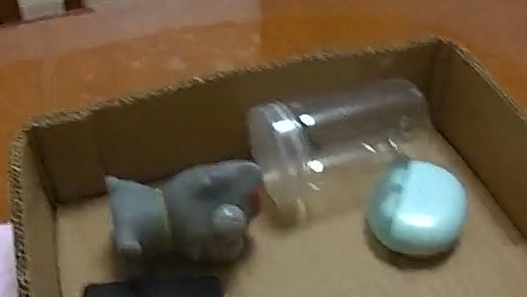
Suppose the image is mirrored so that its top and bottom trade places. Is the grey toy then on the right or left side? Left.
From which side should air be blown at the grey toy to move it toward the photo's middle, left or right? Left.
